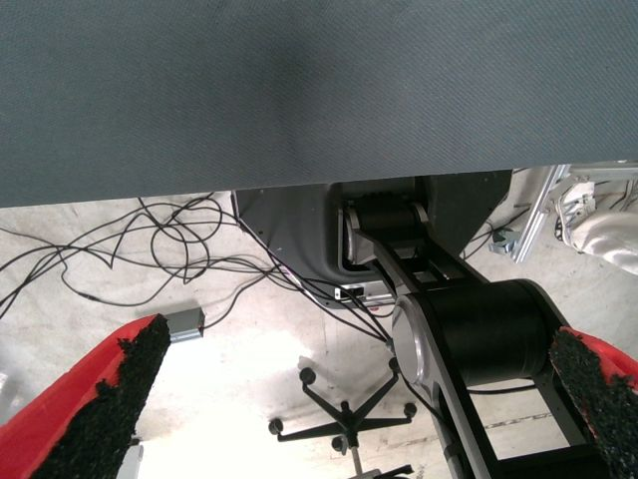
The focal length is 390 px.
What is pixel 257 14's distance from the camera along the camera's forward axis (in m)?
0.108

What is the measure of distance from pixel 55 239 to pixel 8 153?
1164 millimetres

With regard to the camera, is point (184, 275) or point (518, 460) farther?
point (184, 275)

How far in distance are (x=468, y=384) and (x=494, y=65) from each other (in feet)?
1.277

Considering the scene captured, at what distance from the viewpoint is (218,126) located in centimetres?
12.4

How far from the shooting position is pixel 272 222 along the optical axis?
32.83 inches

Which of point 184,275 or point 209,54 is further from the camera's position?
point 184,275

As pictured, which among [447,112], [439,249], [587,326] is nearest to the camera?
[447,112]

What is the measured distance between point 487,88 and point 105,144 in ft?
0.419

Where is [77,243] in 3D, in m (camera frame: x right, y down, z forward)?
(-0.706, 0.002, 1.093)

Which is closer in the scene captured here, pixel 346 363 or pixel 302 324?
pixel 302 324

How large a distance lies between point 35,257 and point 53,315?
0.787 feet

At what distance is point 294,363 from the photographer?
61.30 inches

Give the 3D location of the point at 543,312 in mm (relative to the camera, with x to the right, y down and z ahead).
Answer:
(249, 79, 439)

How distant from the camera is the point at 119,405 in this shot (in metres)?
0.073

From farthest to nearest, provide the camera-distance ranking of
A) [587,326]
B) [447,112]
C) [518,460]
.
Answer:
1. [587,326]
2. [518,460]
3. [447,112]

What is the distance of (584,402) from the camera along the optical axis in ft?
0.272

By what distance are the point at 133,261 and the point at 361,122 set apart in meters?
1.190

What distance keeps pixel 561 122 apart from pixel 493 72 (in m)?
0.037

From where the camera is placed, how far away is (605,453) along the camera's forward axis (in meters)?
0.077

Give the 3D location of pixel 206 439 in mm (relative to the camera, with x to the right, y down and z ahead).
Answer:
(-550, 908, 1781)

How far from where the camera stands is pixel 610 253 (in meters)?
1.175

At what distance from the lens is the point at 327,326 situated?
1.464 metres
